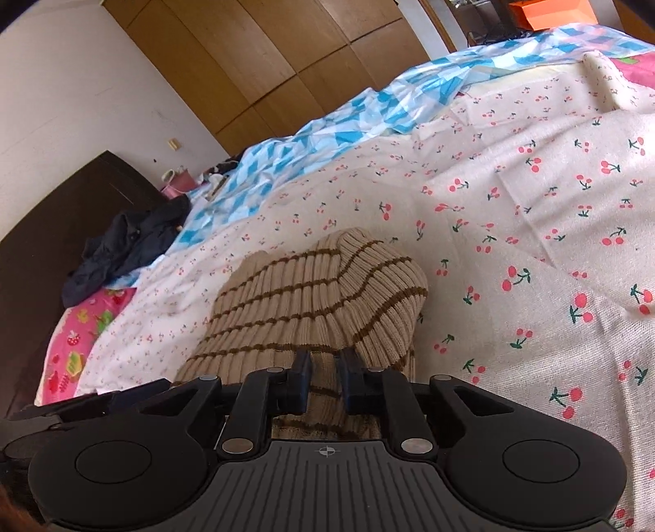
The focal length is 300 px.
Question: Looking at this photo, what's the depth of the surface at (226, 136)?
Answer: Around 2.083 meters.

Question: In this picture, how far from the camera is the surface at (425, 158)?
Answer: I'd estimate 0.337 meters.

Question: closer to camera: the surface at (517, 311) or the surface at (314, 42)?
Answer: That would be the surface at (517, 311).

Question: What's the camera depth reading for the surface at (307, 127)?
Answer: Looks like 0.922 meters.

